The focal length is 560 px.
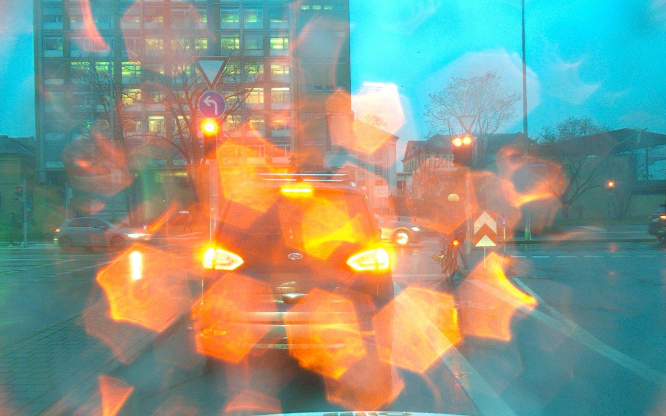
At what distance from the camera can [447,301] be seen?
12373 mm

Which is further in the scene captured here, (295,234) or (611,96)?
(611,96)

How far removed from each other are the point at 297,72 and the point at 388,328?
29.7 feet

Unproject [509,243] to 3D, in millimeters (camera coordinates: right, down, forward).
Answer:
(3782, 810, 12362)

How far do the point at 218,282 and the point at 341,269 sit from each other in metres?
1.03

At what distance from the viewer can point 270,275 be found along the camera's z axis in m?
4.71

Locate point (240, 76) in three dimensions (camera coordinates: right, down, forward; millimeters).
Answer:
(-2203, -2758, 12594)

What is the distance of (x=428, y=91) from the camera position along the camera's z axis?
15.6 metres

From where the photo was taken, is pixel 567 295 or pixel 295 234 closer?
pixel 295 234

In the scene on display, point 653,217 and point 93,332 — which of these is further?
point 653,217

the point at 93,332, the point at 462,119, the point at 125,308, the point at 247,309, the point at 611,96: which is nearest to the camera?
the point at 247,309

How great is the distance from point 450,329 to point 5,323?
849 cm

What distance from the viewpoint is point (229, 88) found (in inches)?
494

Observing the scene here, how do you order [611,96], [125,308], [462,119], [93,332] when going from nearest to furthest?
[93,332]
[125,308]
[611,96]
[462,119]

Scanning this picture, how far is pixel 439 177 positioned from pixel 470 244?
1.57 meters

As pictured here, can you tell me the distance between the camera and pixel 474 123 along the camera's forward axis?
15.5 m

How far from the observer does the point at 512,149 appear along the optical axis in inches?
603

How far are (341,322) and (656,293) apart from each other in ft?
24.8

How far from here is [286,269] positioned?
473 centimetres

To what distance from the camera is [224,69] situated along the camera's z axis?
41.1ft

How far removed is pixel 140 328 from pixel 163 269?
597cm

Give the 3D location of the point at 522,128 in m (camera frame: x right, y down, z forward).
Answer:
(4.01, -1.58, 12.24)

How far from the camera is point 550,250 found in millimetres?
12102
